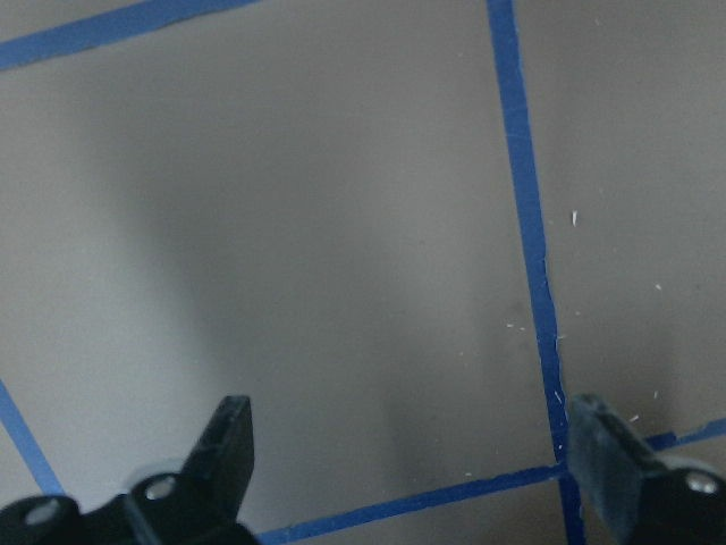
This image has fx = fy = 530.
| camera range to pixel <250, 140> (inches) | 8.0 |
| camera range to pixel <689, 293> (inches) | 9.2 |
| camera range to pixel <8, 343> (inches) | 8.8 |
| camera range to pixel <412, 493> (inches) | 10.2 |
